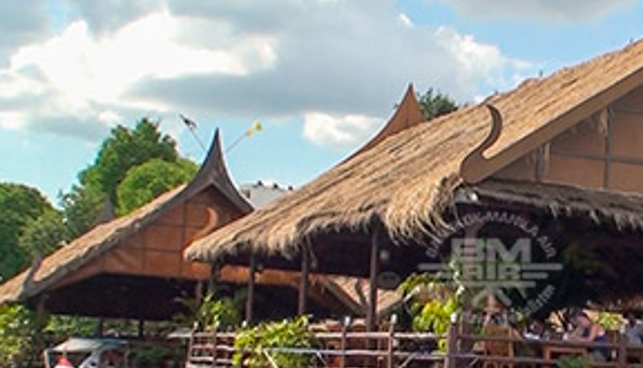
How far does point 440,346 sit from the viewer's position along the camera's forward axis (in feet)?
42.8

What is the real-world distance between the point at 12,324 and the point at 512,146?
18.5 metres

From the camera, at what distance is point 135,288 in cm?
2885

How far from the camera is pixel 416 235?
13.7 m

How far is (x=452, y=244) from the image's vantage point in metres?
14.7

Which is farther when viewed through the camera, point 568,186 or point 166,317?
point 166,317

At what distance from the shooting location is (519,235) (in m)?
16.7

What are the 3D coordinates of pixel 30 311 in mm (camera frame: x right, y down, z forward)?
(-6067, 2692, 29506)

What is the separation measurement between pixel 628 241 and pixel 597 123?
2604 millimetres

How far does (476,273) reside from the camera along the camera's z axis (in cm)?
1370

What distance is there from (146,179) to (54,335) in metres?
22.3

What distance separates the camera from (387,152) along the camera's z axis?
66.5 ft

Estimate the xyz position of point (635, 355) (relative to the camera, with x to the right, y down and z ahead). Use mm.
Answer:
(3193, 1750, 13635)

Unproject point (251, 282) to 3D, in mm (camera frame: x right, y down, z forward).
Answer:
(-1021, 1443, 20231)

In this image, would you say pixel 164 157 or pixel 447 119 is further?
pixel 164 157

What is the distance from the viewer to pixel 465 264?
1361 centimetres

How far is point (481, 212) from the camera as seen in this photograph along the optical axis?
1394 centimetres

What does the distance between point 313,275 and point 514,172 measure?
32.5 ft

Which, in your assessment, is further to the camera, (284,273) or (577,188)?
(284,273)

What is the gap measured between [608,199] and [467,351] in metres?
2.29

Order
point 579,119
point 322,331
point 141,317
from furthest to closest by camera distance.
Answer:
point 141,317 > point 322,331 > point 579,119

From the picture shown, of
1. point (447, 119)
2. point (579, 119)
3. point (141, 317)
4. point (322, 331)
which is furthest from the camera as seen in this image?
point (141, 317)

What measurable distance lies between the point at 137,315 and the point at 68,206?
22868 millimetres
